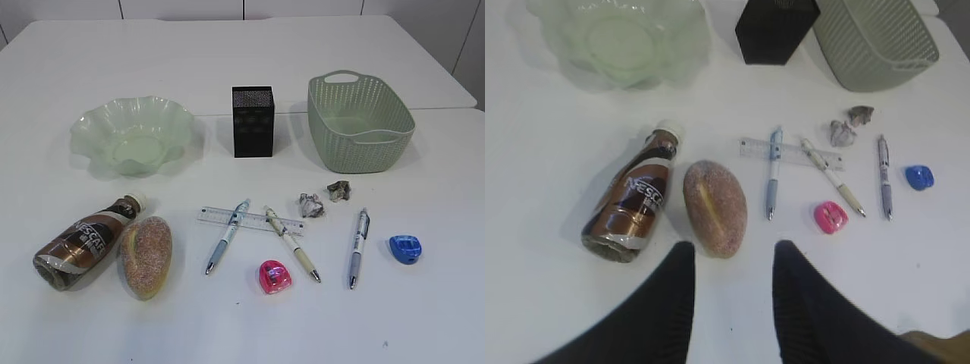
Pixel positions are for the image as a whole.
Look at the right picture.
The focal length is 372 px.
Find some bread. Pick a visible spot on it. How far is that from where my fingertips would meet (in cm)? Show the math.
Where the fingertips would meet: at (735, 268), depth ~ 12.0 cm
Bread: at (714, 207), depth ~ 38.4 cm
Forward = object depth - fingertip depth = 38.4 - 12.0 = 26.4 cm
Right of the fingertips ~ -1.7 cm
Down from the fingertips ~ 0.7 cm
Straight-line distance = sqrt(forward**2 + right**2 + down**2) = sqrt(26.4**2 + (-1.7)**2 + 0.7**2) = 26.5 cm
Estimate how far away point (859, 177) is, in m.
0.546
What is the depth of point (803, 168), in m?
0.518
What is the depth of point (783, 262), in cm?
10.2
